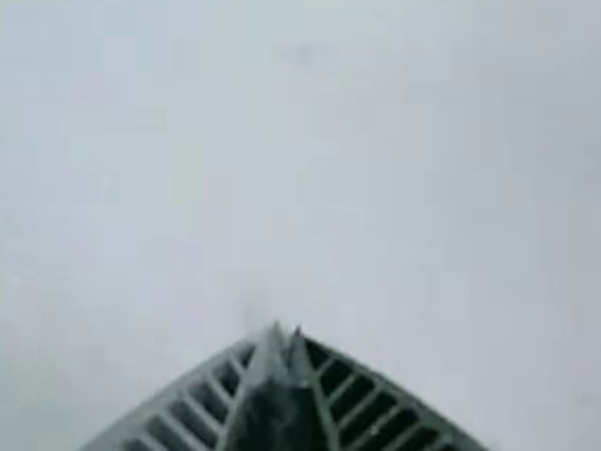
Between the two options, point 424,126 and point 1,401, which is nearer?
point 1,401

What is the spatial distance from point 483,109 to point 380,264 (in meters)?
0.08

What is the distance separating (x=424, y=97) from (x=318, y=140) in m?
0.04

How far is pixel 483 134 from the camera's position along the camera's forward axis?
32.9 centimetres

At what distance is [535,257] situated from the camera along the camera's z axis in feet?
0.96

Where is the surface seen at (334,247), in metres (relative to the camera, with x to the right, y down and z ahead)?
(0.011, 0.007, 0.301)

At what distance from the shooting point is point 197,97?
35.2 centimetres

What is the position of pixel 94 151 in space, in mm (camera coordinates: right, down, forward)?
(-73, -26, 337)

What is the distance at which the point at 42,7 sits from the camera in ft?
1.30

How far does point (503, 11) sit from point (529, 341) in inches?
6.16

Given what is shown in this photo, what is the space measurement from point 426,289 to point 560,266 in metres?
0.04

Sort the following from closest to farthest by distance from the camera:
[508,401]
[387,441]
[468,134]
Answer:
[387,441] < [508,401] < [468,134]

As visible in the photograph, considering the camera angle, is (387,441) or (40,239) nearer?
(387,441)

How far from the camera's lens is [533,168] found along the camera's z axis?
317 millimetres

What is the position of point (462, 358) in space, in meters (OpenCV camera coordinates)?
(0.046, 0.038, 0.271)

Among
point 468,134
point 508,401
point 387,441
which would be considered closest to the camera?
point 387,441

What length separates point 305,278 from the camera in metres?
0.29

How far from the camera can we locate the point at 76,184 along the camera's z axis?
32.7 cm

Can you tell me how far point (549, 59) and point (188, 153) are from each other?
0.14 meters

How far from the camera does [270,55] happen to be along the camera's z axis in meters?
0.36

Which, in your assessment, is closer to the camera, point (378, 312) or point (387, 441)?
point (387, 441)

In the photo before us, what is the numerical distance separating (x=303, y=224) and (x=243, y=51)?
9.4cm

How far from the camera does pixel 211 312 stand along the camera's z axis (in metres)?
0.29
